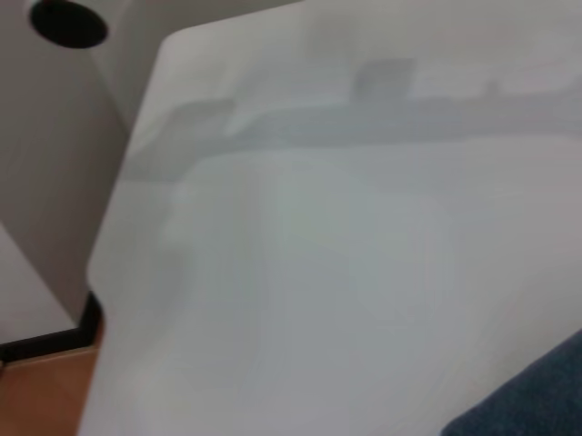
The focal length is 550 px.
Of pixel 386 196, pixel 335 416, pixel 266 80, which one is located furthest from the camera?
pixel 266 80

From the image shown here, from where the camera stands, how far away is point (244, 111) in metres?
0.45

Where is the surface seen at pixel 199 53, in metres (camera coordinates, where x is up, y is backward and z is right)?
(0.166, -0.553, -0.097)

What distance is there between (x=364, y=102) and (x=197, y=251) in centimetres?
17.7

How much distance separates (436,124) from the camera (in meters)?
0.38

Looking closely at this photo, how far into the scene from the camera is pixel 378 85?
0.43 meters

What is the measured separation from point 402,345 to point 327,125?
201 mm

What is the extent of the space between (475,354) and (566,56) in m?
0.27

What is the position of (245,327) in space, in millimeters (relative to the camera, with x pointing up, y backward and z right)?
(-56, -282, -27)

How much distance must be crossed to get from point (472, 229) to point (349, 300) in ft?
0.26

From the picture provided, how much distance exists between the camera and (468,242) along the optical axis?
291 millimetres

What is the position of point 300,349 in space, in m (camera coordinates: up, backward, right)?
(-0.062, -0.265, 0.002)

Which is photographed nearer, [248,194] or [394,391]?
[394,391]

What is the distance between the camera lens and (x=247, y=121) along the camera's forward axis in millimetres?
437

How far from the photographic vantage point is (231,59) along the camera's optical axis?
0.53m

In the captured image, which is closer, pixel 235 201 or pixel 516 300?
pixel 516 300

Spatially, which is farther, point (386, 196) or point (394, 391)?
point (386, 196)

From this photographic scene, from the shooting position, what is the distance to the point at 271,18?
579mm

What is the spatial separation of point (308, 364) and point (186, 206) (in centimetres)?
15.9

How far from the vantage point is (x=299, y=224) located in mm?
331

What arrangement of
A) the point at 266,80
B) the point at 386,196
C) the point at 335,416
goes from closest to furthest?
the point at 335,416 < the point at 386,196 < the point at 266,80

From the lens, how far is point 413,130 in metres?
0.38

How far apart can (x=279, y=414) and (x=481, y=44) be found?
341mm
